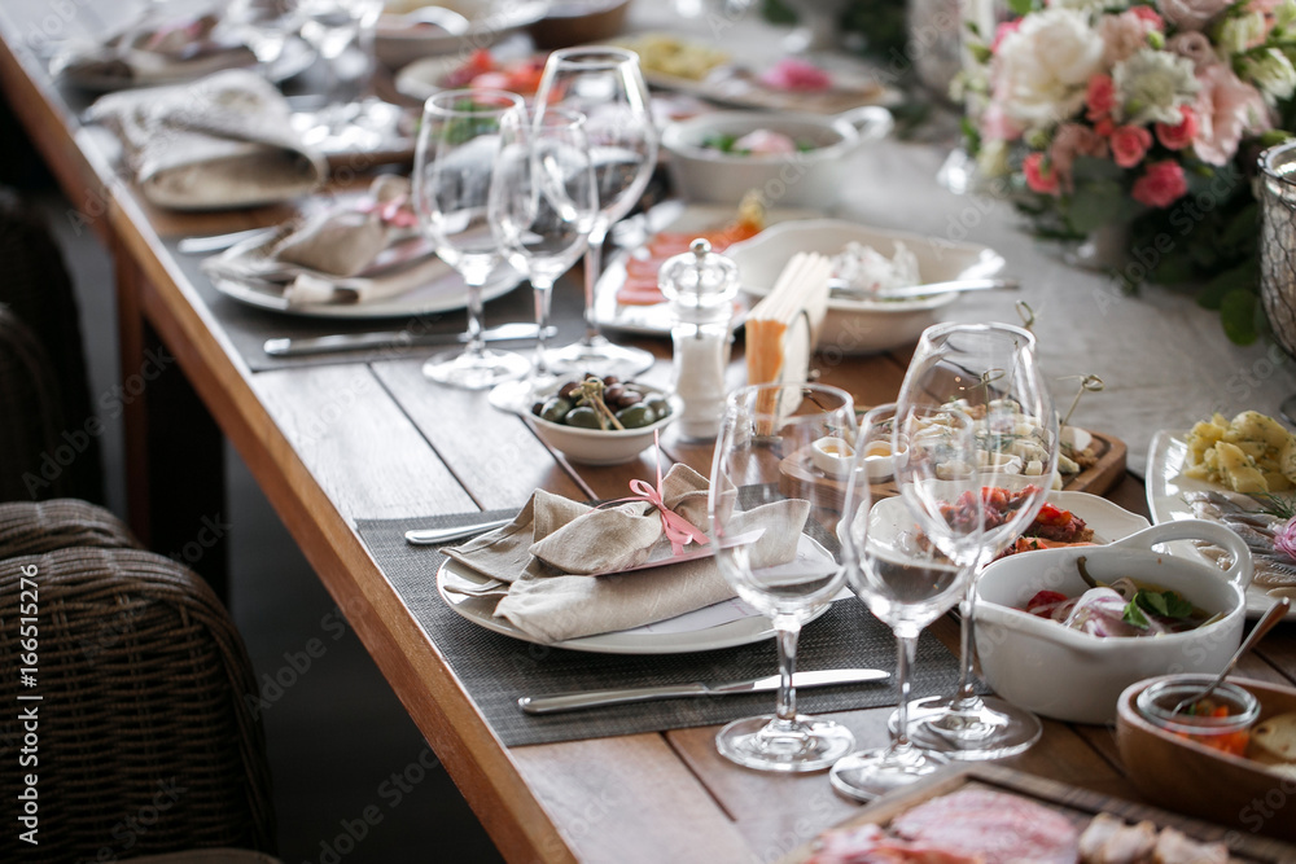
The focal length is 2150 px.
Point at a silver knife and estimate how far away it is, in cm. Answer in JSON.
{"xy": [694, 689], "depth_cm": 132.1}
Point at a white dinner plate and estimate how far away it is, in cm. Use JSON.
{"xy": [639, 636], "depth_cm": 135.8}
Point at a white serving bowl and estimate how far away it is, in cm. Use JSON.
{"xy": [852, 312], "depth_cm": 183.0}
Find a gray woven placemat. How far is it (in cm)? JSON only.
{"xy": [595, 671], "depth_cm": 135.0}
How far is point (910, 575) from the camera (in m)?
1.206
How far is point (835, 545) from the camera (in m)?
1.214
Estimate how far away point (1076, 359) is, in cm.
188.5
